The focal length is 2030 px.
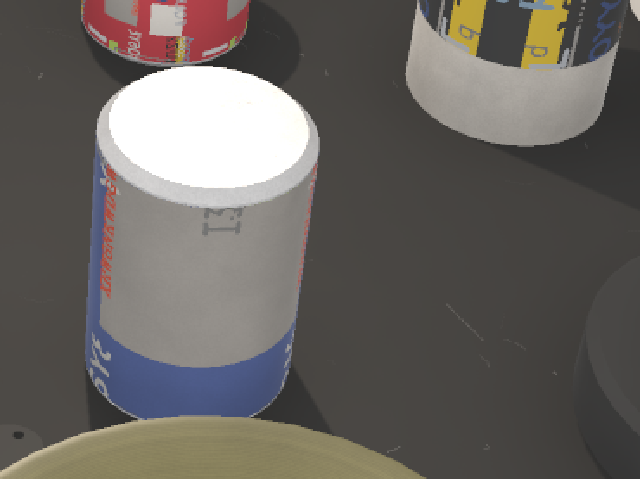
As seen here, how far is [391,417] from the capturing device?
0.731 metres

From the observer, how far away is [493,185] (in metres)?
0.840

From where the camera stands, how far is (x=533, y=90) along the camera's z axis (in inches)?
33.26

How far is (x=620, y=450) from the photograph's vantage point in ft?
2.315

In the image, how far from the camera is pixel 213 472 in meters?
0.614
